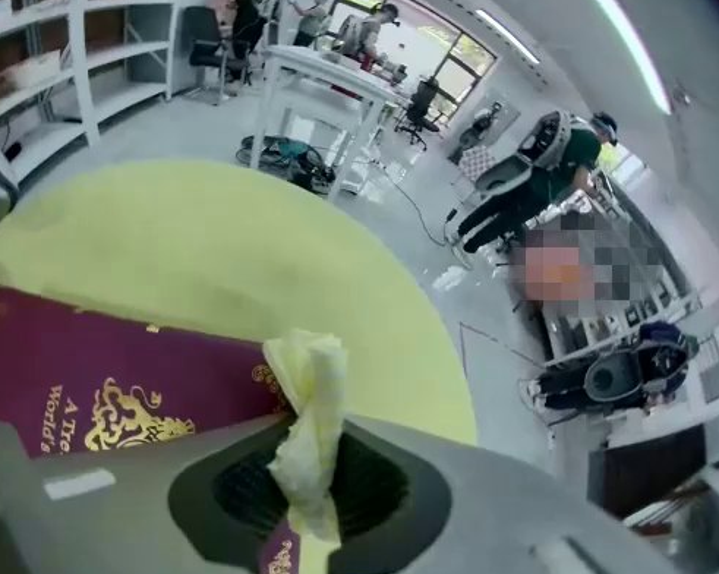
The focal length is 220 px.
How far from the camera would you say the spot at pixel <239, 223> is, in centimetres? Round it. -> The depth is 19 centimetres.
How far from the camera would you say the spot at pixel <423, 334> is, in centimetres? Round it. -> The depth is 24 centimetres.
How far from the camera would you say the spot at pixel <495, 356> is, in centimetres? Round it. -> The depth is 166 centimetres.
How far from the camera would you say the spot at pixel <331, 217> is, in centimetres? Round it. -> The depth is 25 centimetres.
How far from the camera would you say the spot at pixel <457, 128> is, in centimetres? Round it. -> The depth is 406 centimetres.
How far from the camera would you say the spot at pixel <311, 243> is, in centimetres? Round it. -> The depth is 22 centimetres.
